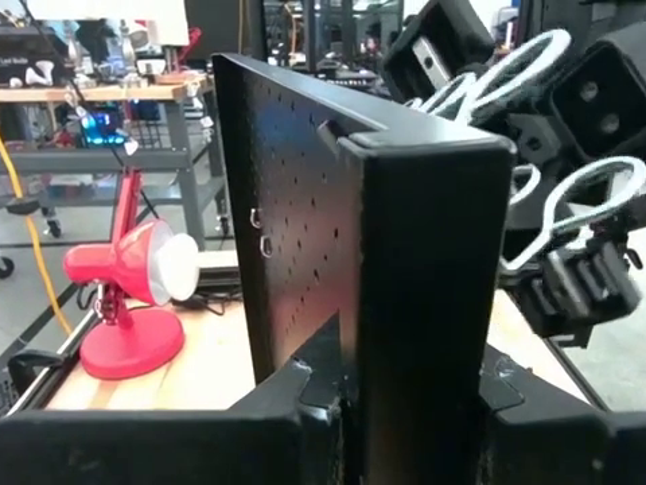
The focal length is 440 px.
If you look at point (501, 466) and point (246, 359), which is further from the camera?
point (246, 359)

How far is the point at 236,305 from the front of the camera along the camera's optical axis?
70.2 cm

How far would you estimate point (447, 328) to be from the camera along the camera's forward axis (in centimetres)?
6.1

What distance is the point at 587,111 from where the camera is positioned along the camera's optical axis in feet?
0.654

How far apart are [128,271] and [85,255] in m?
0.061

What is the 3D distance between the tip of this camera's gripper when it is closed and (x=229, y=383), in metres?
0.487

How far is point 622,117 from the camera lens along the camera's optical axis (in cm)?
19.1

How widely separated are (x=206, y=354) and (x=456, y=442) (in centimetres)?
57.5

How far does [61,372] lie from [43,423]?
64.5 cm

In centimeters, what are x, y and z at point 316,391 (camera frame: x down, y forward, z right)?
(2.1, 6.2, -0.1)

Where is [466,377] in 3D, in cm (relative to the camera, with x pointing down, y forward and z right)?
(2.0, 6.4, 2.1)

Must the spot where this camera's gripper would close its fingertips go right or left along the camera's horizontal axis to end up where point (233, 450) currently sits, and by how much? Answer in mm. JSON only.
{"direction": "left", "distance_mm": 25}

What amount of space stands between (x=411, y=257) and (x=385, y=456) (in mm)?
33

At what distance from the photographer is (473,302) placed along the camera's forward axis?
0.198 feet

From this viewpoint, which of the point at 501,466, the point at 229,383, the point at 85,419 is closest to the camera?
the point at 85,419

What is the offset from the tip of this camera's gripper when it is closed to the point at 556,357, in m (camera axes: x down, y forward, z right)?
(0.136, 0.456, 0.298)

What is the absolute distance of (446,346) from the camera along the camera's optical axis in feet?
0.203

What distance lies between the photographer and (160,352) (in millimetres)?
582

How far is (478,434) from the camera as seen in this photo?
6.4cm

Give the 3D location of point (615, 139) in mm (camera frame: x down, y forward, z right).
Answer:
(-49, 196, 139)

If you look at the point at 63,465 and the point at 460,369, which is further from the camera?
the point at 460,369

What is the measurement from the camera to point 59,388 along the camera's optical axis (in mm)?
563

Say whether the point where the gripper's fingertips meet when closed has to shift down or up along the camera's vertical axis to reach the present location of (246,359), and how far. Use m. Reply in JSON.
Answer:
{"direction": "down", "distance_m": 0.136}

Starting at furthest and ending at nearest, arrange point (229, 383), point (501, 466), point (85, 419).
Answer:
point (229, 383) > point (501, 466) > point (85, 419)

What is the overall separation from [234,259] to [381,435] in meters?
0.720

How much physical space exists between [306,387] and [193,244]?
0.536m

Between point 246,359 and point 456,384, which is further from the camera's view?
point 246,359
